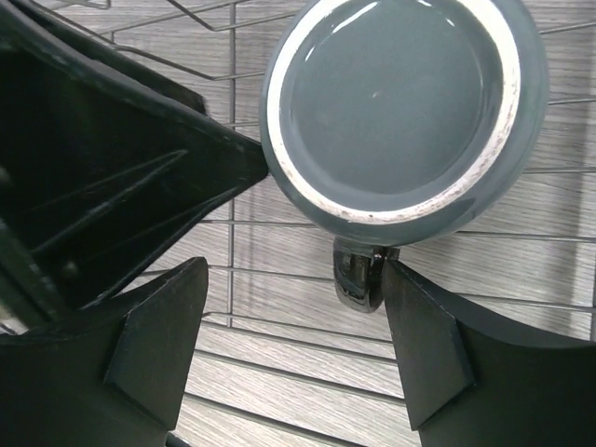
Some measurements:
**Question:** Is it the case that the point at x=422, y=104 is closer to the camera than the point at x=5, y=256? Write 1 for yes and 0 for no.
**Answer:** 0

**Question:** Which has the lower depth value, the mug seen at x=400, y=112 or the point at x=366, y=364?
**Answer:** That's the mug seen at x=400, y=112.

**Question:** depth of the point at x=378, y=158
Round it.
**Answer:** About 4 inches.

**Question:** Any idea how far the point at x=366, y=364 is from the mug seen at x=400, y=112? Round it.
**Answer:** That's roughly 7 inches.

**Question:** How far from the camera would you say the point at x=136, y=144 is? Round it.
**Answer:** 4 inches from the camera.

